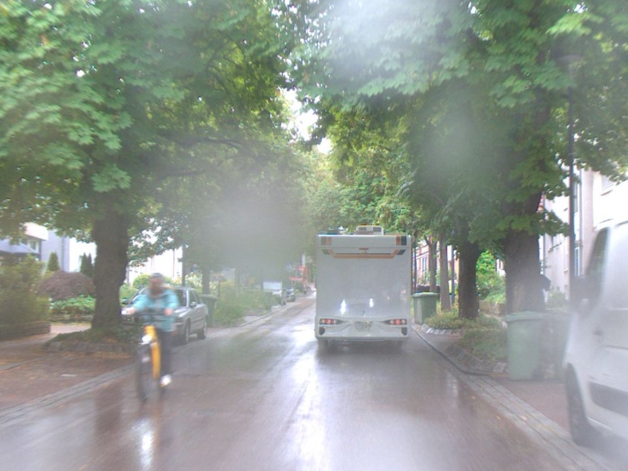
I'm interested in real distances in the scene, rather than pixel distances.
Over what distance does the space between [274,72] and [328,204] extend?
33.3 meters

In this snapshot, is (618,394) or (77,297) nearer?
(618,394)

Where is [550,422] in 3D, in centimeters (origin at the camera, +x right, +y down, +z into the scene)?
(275, 207, 1153)

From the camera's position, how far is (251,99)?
2604 centimetres

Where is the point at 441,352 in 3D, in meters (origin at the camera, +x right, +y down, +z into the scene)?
(2.89, 2.53, 22.77)

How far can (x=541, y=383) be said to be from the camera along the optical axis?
15509mm

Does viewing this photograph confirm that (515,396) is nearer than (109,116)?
Yes

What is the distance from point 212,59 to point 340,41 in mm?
10742

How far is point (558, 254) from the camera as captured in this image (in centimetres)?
4784

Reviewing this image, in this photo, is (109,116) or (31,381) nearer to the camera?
(31,381)

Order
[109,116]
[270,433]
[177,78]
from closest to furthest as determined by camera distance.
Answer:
[270,433] → [109,116] → [177,78]

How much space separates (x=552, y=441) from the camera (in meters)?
10.0

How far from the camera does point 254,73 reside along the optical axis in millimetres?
23010

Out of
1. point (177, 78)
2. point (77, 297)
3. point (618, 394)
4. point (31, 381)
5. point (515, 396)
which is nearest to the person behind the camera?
point (618, 394)

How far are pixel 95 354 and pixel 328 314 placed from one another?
517 cm

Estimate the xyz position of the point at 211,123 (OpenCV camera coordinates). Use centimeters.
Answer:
(-285, -299, 2869)

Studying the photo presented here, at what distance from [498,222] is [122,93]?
9.24 meters

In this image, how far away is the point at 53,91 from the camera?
1765cm

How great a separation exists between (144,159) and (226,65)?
323 centimetres

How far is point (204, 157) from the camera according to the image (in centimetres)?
2901

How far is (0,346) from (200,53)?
25.3 ft

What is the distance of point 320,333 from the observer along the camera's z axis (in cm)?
2272

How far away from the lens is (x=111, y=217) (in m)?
23.0
